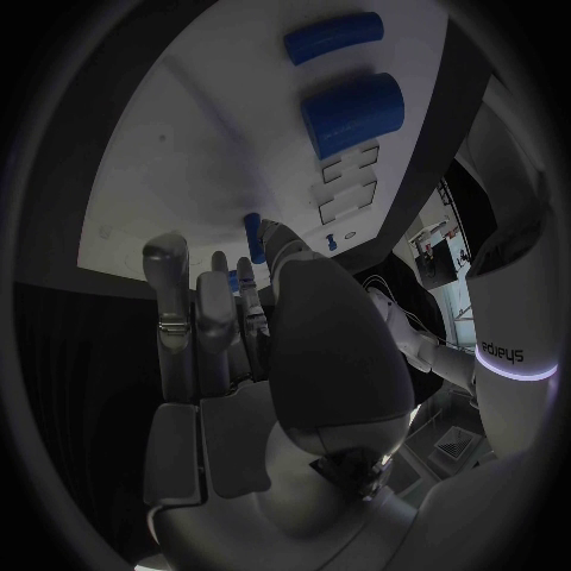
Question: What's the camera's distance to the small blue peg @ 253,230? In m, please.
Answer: Maybe 0.14m.

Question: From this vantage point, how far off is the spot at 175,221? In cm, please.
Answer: Close to 11cm.

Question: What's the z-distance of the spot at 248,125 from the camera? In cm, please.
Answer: Looks like 8cm.

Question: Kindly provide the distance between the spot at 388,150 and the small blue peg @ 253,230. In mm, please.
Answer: About 149mm.

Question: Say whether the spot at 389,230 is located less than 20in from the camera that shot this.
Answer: yes

